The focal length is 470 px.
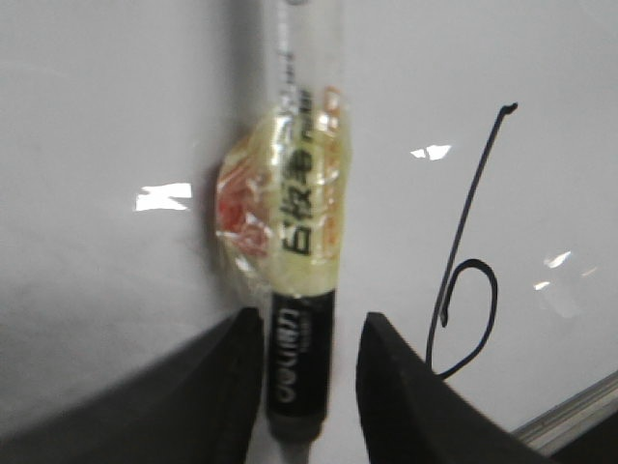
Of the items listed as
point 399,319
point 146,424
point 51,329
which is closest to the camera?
point 146,424

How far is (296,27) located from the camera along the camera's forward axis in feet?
0.290

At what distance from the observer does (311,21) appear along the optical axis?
8.9 centimetres

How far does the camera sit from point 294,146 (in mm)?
88

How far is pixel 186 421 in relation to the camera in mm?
70

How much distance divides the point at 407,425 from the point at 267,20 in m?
0.086

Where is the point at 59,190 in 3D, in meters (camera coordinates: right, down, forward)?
(-0.048, -0.004, 0.091)

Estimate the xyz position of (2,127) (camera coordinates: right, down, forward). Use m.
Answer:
(-0.053, -0.015, 0.083)

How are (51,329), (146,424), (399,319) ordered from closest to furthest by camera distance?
(146,424) < (51,329) < (399,319)

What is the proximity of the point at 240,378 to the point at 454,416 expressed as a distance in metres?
0.038

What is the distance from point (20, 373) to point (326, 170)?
72 millimetres

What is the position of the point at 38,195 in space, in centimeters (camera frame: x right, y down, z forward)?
(-5.0, -0.3, 8.9)

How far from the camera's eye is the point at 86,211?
95 mm

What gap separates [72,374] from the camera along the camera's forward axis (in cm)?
10.0

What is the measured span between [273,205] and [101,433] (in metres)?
0.063

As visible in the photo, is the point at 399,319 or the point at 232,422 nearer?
the point at 232,422

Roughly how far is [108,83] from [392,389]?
7.7cm

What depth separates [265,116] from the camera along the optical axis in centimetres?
9.3

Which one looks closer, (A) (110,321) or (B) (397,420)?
(B) (397,420)

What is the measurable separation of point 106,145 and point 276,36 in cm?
4.1

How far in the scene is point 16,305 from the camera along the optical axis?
92 mm

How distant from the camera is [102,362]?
0.102m

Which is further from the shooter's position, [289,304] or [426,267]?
[426,267]
